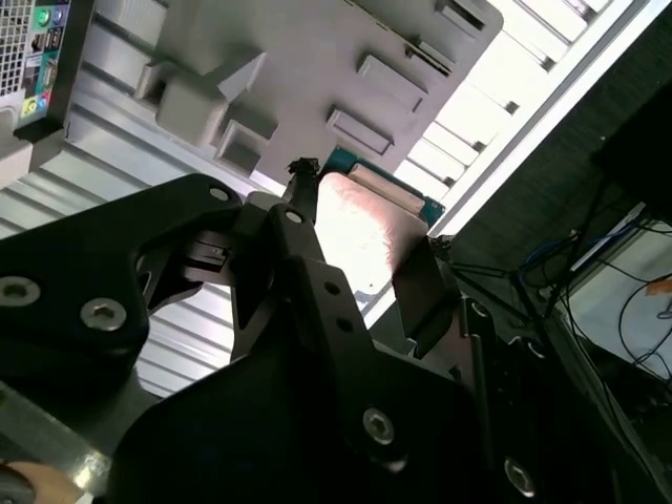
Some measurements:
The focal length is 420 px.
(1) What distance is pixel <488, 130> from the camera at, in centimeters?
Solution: about 35 cm
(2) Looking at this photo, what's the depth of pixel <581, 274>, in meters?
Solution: about 1.27 m
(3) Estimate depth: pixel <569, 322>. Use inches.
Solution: about 47 in
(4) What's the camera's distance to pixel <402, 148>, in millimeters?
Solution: about 358 mm
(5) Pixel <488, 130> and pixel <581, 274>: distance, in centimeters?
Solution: about 112 cm
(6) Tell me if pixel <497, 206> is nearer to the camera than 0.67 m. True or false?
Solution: false
